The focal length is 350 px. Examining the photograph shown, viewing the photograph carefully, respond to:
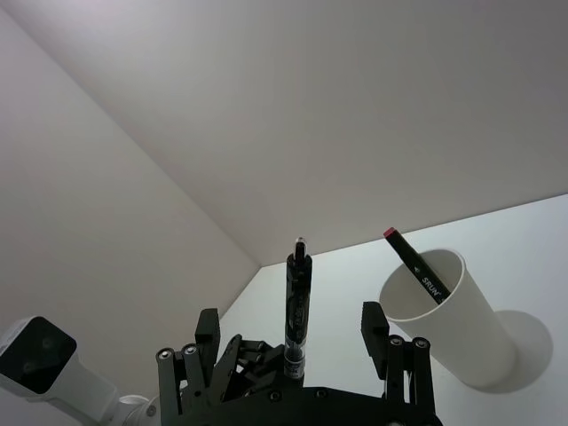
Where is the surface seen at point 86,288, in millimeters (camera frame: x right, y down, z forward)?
(-455, 175, 809)

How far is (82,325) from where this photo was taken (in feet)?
2.579

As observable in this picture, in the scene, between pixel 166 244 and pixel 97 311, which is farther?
pixel 166 244

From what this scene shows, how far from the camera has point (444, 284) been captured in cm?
34.3

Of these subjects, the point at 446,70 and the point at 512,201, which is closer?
the point at 446,70

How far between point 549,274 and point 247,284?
797mm

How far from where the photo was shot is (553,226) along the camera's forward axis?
417mm

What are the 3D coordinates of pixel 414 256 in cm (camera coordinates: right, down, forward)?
(13.1, 4.3, 34.4)

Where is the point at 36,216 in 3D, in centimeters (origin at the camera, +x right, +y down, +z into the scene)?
(-55.1, 0.7, 78.0)

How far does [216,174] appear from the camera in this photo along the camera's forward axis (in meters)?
0.875

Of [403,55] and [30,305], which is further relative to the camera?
[30,305]

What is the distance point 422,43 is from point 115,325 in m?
0.842

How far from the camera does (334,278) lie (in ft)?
2.335

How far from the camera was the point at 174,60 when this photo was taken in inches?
25.96

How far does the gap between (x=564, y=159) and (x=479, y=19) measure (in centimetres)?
19.5

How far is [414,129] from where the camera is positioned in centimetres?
49.2

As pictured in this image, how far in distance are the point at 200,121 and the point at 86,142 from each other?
34.4 cm

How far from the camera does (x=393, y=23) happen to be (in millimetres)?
410

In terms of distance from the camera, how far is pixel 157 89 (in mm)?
754

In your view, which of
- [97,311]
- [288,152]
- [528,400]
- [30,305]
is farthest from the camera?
[97,311]

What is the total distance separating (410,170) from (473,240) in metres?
0.138

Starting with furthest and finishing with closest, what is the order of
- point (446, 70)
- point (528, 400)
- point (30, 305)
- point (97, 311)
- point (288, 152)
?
point (97, 311) > point (30, 305) > point (288, 152) > point (446, 70) > point (528, 400)

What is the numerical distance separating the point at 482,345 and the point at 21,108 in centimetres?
100.0
